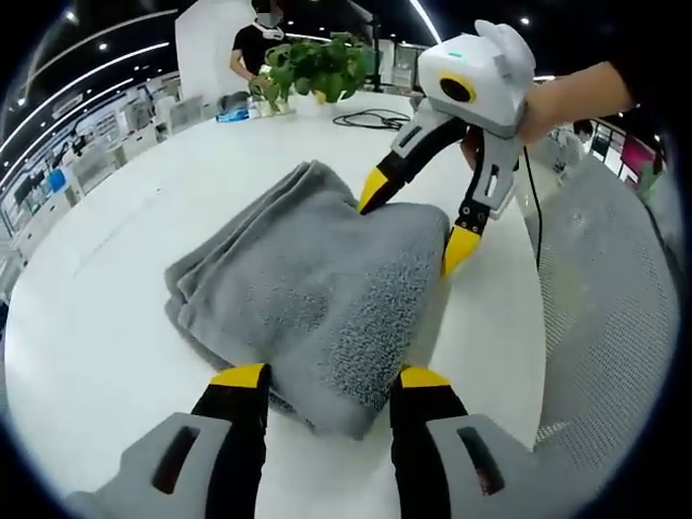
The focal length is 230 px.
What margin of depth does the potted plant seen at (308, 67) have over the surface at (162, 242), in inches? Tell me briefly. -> Approximately 9.4 in.
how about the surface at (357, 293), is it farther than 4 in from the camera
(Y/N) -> Y
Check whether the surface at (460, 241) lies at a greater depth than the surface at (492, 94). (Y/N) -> Y
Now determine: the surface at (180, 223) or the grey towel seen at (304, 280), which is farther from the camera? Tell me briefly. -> The surface at (180, 223), by depth.
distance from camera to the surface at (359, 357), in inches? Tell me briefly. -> About 4.1 in from the camera.
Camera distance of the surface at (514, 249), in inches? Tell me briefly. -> Roughly 8.6 in from the viewpoint.
